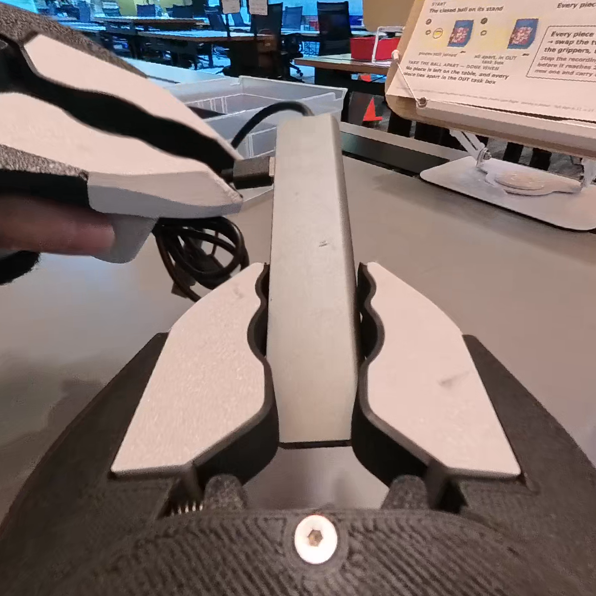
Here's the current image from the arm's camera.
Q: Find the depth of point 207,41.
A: 2867 mm
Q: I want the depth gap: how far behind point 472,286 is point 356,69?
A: 1531 mm
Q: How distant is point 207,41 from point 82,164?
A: 3472 mm
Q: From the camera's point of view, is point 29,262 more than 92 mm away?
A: Yes
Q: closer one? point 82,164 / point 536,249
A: Point 82,164
